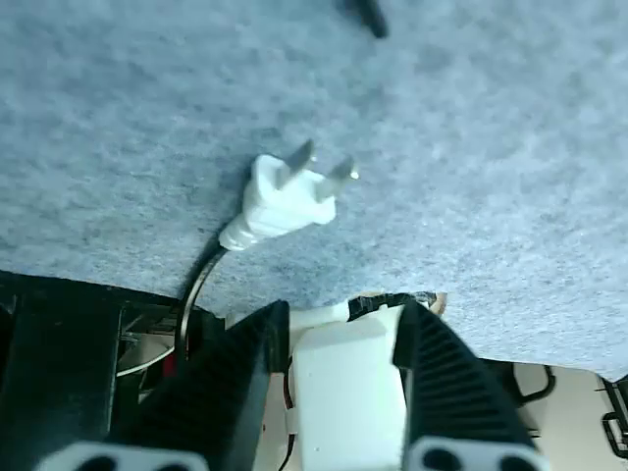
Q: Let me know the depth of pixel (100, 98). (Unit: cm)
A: 8.9 cm
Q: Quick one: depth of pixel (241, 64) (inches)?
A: 3.4 in
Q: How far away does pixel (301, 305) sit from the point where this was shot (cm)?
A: 19.2 cm
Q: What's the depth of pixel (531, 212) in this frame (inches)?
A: 6.0 in
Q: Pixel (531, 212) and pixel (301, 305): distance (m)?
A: 0.098 m
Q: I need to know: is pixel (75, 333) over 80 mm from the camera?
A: yes
